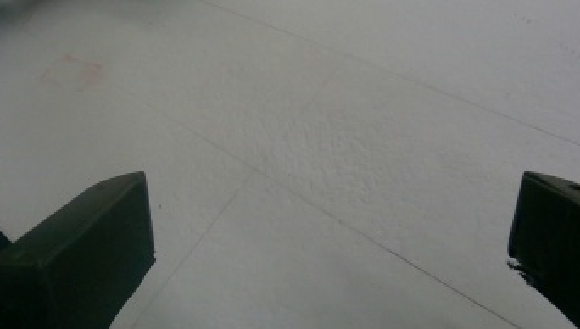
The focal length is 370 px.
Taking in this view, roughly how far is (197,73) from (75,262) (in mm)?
199

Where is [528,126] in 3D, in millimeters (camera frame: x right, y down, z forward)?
(123, -20, 186)

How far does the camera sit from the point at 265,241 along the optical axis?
0.599ft

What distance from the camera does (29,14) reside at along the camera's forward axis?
0.32 meters

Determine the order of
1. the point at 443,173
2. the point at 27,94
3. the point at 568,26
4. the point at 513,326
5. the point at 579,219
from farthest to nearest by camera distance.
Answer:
1. the point at 27,94
2. the point at 568,26
3. the point at 443,173
4. the point at 513,326
5. the point at 579,219

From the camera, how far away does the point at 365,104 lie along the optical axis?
210mm

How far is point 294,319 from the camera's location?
163 millimetres

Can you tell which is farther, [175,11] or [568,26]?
[175,11]

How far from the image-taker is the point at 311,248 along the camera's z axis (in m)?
0.18

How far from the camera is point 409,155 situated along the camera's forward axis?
0.624ft

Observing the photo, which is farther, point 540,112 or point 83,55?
point 83,55

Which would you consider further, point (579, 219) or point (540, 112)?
point (540, 112)

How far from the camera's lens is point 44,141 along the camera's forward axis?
0.24m

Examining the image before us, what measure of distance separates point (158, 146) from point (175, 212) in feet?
0.15

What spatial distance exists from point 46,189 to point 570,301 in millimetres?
253

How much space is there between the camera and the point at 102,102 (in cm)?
24.9

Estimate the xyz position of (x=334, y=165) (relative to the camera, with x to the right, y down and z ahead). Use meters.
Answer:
(0.024, 0.000, 0.195)

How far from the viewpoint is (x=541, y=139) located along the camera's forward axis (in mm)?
182

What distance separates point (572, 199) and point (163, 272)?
170mm

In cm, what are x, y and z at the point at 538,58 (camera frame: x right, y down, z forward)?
(14.1, -6.0, 20.4)

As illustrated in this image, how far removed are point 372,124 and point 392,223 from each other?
57 mm

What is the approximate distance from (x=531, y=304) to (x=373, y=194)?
0.08 meters

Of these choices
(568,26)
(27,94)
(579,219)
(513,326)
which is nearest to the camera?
(579,219)
